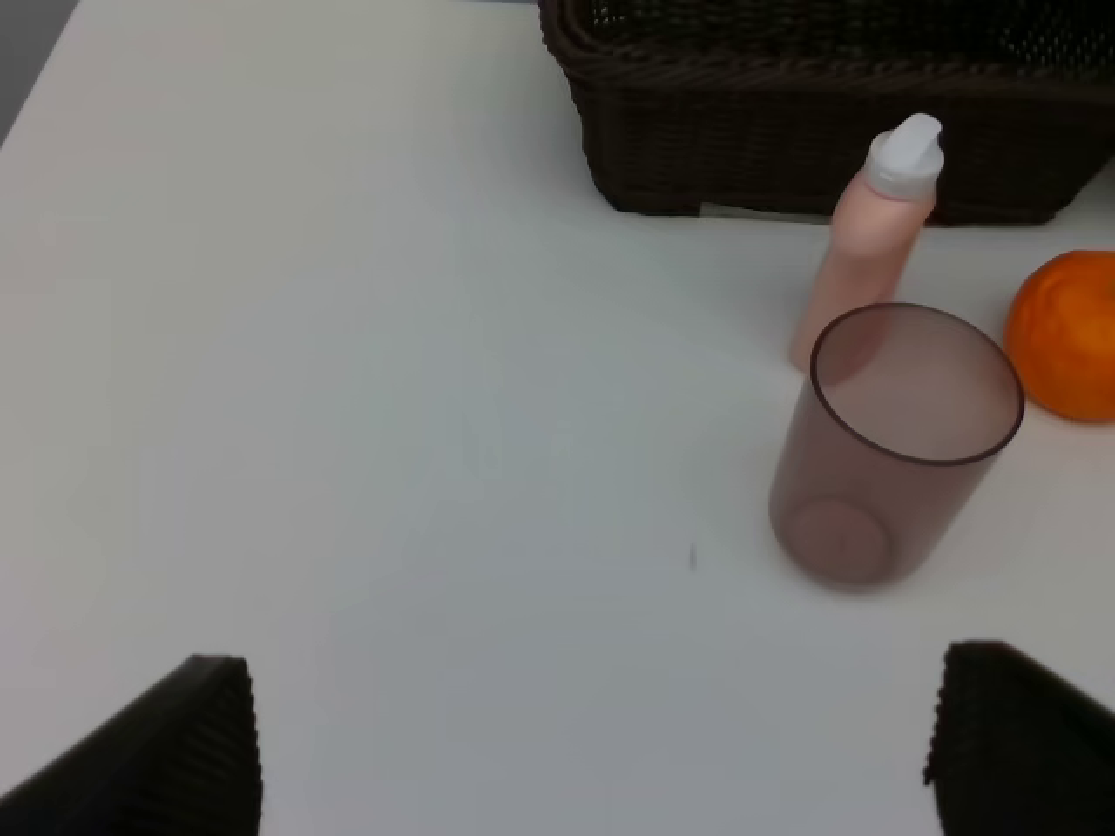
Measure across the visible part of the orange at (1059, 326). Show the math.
Real size ≈ 6.8 cm
Edges: (1059, 256), (1059, 415)
Size in pixels = 415 − 256 = 159 px
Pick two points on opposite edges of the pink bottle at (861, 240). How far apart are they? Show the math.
Real size ≈ 3.3 cm
Edges: (830, 227), (906, 261)
Size in pixels = √((906 − 830)² + (261 − 227)²) = 83 px
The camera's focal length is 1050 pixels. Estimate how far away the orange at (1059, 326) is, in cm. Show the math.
Distance from the camera = focal length × real size / size in pixels = 1050 × 6.8 / 159 = 44.9 cm
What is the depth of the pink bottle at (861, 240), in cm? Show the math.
Distance from the camera = focal length × real size / size in pixels = 1050 × 3.3 / 83 = 41.7 cm
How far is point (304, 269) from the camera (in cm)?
49.3
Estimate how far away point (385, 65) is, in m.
0.58
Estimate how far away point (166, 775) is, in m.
0.10
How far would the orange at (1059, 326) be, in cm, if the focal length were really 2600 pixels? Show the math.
Distance from the camera = focal length × real size / size in pixels = 2600 × 6.8 / 159 = 111.2 cm
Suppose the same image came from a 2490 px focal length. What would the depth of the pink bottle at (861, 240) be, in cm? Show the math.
Distance from the camera = focal length × real size / size in pixels = 2490 × 3.3 / 83 = 99.0 cm
